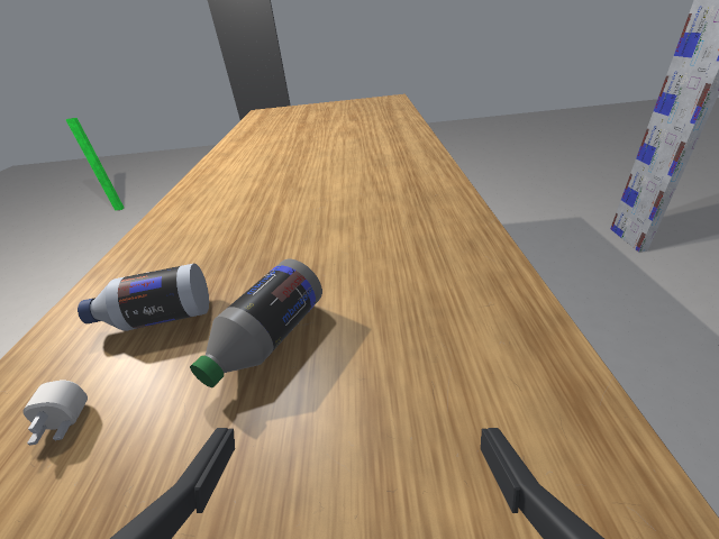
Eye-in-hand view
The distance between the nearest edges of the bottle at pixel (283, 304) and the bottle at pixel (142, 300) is 0.059 m.
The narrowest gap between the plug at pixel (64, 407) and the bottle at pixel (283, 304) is 0.114 m.
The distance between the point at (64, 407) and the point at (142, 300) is 0.126 m.
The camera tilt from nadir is 54°.
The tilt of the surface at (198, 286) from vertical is 0°.
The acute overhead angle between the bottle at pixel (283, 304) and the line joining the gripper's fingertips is 61°.
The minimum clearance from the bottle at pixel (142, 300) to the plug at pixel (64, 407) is 0.082 m.
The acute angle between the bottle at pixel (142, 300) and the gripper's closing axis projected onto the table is 13°.
